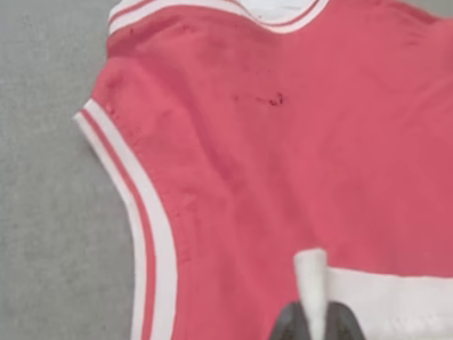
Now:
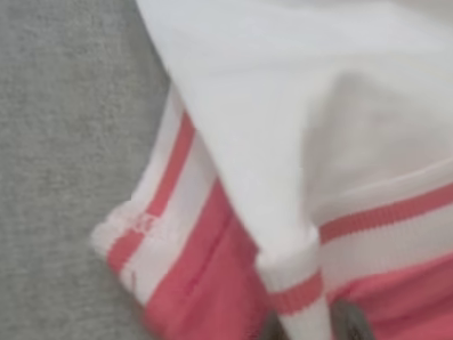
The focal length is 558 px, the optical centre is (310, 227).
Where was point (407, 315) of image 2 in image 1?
out of view
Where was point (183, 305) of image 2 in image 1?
out of view
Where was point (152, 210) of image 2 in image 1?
out of view
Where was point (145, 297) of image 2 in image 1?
out of view
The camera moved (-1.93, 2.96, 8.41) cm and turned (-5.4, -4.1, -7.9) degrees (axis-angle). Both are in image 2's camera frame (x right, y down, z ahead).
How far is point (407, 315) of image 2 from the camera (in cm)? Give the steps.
In image 1: out of view, so can't triangulate
Estimated depth ≈ 10.8 cm
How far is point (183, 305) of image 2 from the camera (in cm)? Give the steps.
In image 1: out of view, so can't triangulate
Estimated depth ≈ 9.8 cm
